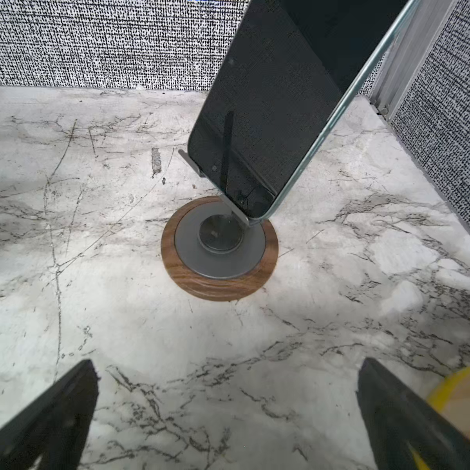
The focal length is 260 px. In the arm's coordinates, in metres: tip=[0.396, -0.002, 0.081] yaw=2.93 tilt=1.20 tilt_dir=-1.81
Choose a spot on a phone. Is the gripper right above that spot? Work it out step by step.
Phone: at (290, 79)
Spot straight below the gripper: (217, 411)
Offset right in the picture ≈ 0.030 m
Offset up in the picture ≈ 0.104 m
Picture right, in the arm's axes = (cos(yaw), sin(yaw)) = (cos(2.93), sin(2.93)) = (-0.978, 0.210)
Picture up, in the arm's axes = (-sin(yaw), cos(yaw)) = (-0.210, -0.978)
Move = offset right × picture right + offset up × picture up = 0.030 × (-0.978, 0.210) + 0.104 × (-0.210, -0.978) = (-0.051, -0.095) m
New position = tip + move = (0.396, -0.002) + (-0.051, -0.095) = (0.345, -0.097) m
Distance to move = √((-0.051)² + (-0.095)²) = 0.108 m
Lined up (within 0.02 m)? 0.108 ≥ 0.02, so no
